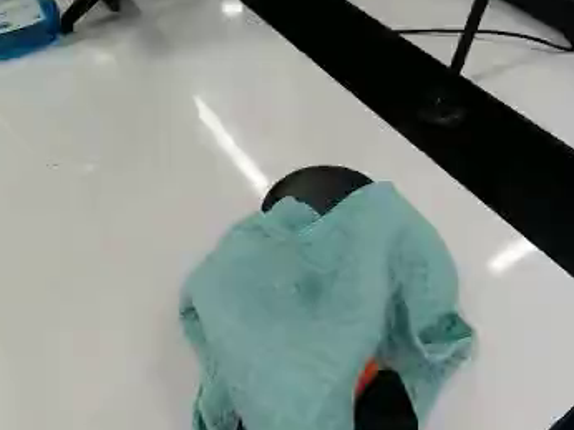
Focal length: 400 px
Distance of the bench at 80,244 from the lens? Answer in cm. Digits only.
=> 27.7
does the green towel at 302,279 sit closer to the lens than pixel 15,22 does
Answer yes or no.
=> Yes
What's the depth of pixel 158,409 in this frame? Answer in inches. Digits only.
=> 7.9
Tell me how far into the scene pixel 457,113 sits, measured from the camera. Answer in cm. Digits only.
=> 35.9
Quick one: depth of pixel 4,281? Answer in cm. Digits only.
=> 26.3
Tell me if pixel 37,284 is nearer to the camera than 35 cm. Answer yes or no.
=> Yes
